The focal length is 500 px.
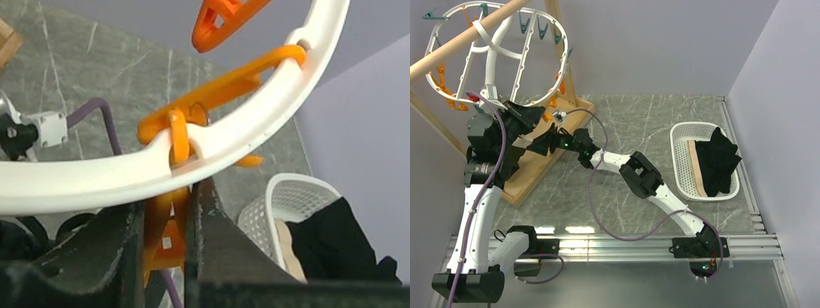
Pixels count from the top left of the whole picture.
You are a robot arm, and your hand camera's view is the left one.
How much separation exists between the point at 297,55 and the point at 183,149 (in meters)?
0.06

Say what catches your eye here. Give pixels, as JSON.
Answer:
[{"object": "orange clothespin", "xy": [163, 245]}]

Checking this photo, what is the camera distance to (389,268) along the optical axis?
2.636ft

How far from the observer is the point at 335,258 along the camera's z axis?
78.7cm

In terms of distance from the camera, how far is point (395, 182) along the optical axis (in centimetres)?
92.8

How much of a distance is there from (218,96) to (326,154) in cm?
93.0

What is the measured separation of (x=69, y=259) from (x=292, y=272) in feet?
2.32

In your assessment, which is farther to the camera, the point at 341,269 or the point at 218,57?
the point at 218,57

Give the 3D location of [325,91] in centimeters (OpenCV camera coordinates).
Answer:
(26.0, -13.6, 107.1)

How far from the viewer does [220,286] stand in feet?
0.12

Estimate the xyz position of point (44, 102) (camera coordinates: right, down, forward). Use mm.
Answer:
(-197, -63, 602)

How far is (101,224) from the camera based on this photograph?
100 millimetres

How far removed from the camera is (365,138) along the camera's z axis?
3.233 ft

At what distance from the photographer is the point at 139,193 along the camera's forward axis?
108 millimetres

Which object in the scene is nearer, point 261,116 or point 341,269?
point 261,116

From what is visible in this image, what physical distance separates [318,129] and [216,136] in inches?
38.34

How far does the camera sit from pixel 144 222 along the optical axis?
0.10 meters

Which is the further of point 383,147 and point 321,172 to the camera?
point 321,172
